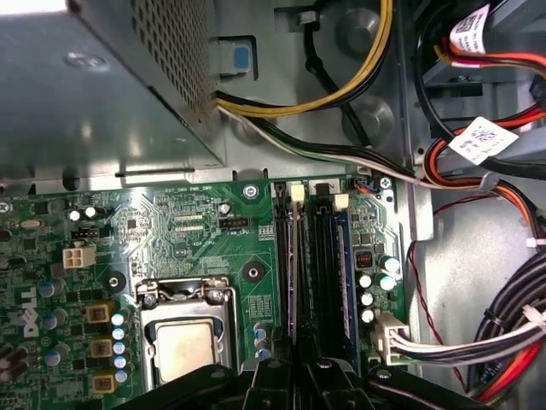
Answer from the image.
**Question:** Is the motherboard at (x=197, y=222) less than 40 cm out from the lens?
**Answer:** Yes.

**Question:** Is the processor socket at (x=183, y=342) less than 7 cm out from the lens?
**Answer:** No.

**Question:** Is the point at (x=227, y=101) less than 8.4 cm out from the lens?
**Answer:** No.

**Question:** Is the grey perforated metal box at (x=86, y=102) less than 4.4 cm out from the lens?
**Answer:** No.

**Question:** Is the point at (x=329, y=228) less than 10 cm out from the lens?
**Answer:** No.

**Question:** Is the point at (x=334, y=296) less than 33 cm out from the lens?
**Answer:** Yes.

